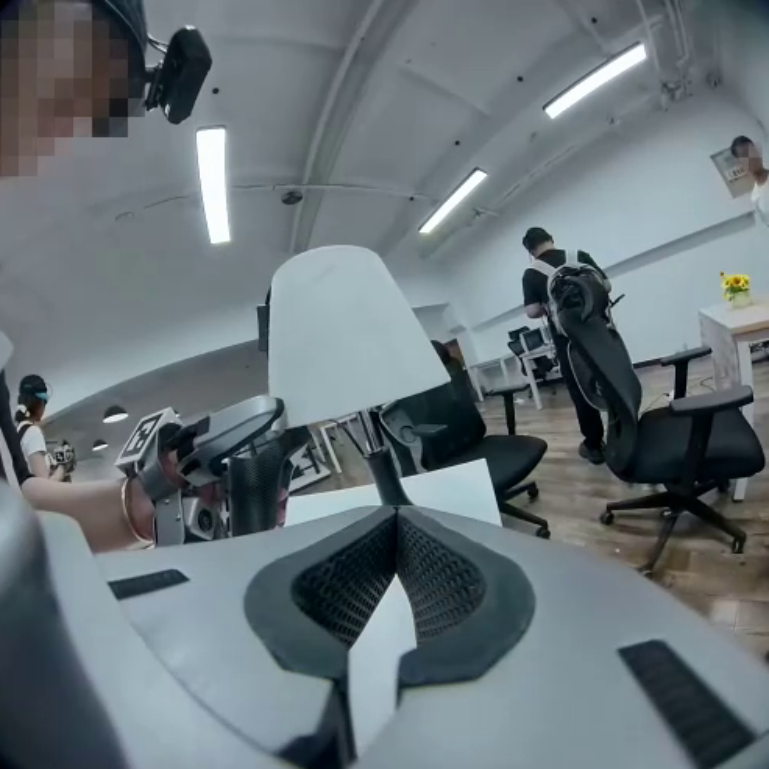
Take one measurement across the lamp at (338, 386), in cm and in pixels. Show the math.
Physical size ≈ 15.1 cm
Opposite edges: (285, 416), (426, 338)
Size in pixels = √((426 − 285)² + (416 − 338)²) = 161 px
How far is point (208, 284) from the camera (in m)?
2.75
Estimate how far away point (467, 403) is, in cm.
141.6
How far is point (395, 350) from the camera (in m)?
0.21
